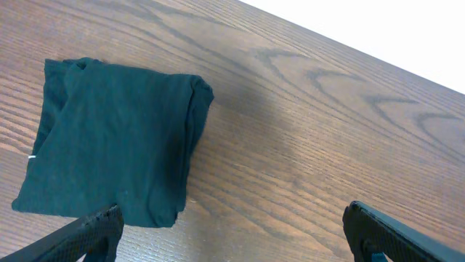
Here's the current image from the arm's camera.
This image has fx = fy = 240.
Query: The fabric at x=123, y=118: nearer than 50 cm to the end effector's fingertips?
Result: yes
